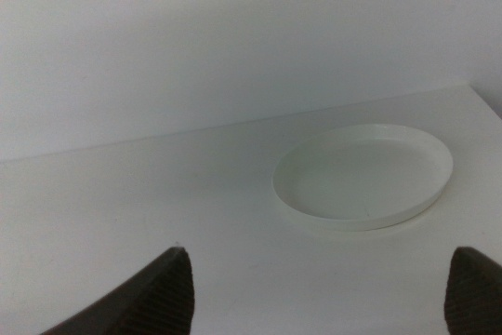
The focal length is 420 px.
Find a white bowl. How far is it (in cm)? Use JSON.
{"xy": [362, 175], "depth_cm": 45.0}
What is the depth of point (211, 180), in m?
0.509
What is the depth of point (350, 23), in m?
0.561
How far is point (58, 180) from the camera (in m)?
0.590
